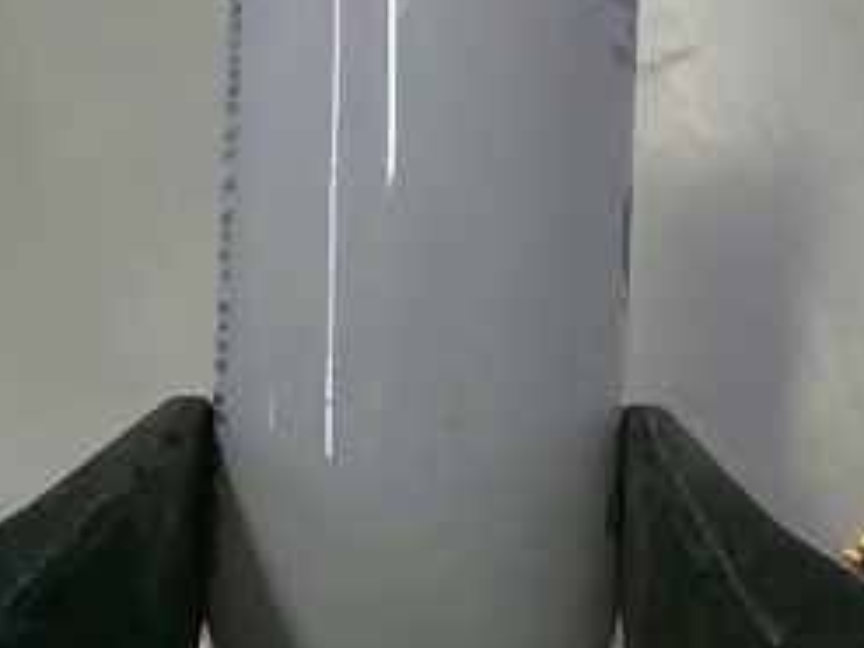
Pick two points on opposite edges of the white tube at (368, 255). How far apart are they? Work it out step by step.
Actual size ≈ 4.1 cm
Endpoints: (221, 250), (627, 264)
Size in pixels = √((627 - 221)² + (264 - 250)²) = 406 px
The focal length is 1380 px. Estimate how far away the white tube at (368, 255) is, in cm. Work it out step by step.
Depth = focal length × actual size / size in pixels = 1380 × 4.1 / 406 = 13.9 cm
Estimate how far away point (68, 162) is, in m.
0.350
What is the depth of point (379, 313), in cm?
12.8
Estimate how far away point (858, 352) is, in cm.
29.0
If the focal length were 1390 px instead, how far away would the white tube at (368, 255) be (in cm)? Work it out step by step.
Depth = focal length × actual size / size in pixels = 1390 × 4.1 / 406 = 14.0 cm
